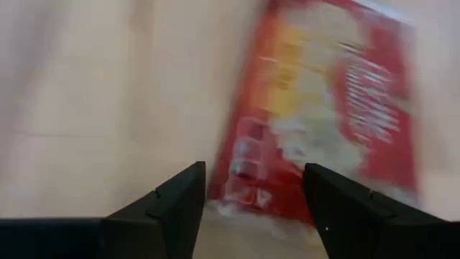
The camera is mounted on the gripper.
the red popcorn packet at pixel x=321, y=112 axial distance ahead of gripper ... 2.0 cm
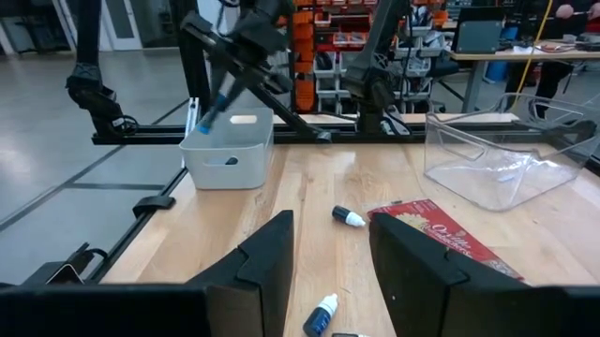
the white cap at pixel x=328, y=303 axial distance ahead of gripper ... 13.9 cm
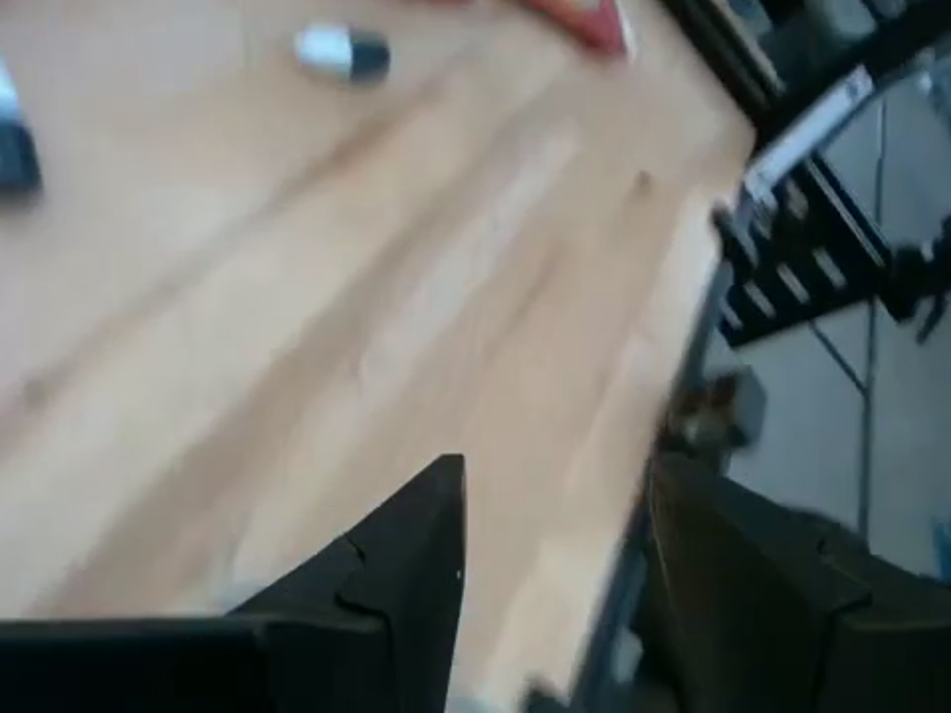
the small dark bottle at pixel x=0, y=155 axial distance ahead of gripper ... 10.3 cm
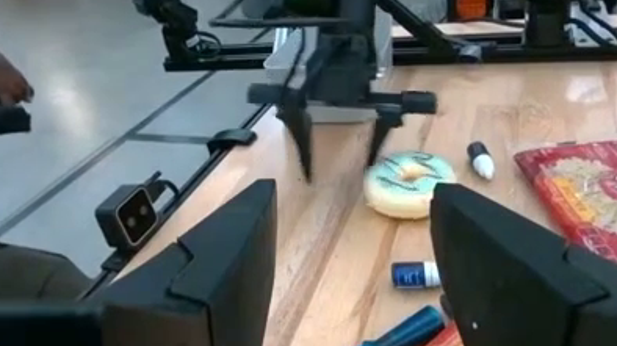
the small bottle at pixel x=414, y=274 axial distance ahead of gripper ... 21.3 cm
